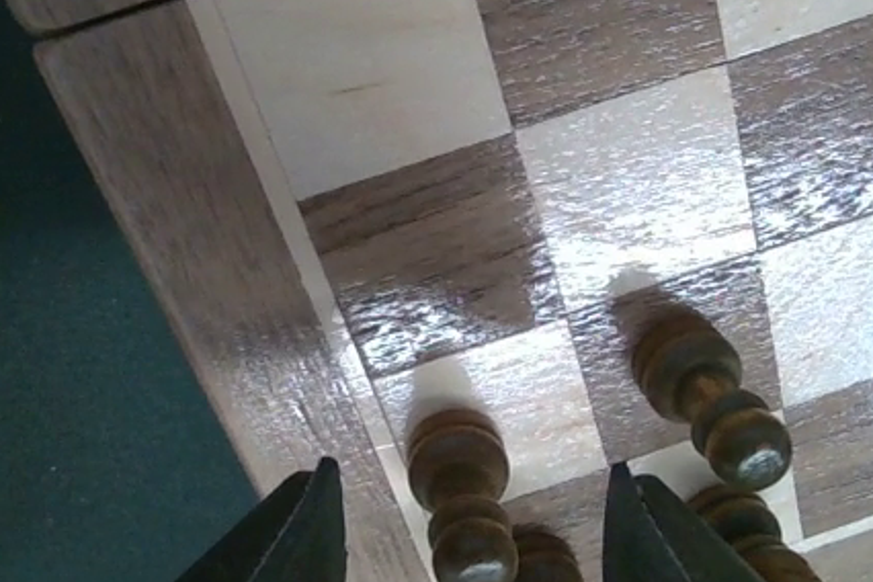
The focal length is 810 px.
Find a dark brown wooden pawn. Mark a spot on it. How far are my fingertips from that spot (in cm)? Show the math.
Where the fingertips would meet: pixel (477, 514), depth ≈ 9.6 cm
Dark brown wooden pawn: pixel (685, 365), depth ≈ 11.5 cm
Forward = object depth − fingertip depth = 11.5 − 9.6 = 1.9 cm
Right of the fingertips ≈ 3.0 cm
Down from the fingertips ≈ -1.5 cm
Distance = √(forward² + right² + down²) = √(1.9² + 3.0² + (-1.5)²) = 3.9 cm
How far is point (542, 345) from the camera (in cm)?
12.1
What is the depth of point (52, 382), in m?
0.14
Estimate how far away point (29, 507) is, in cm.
14.8
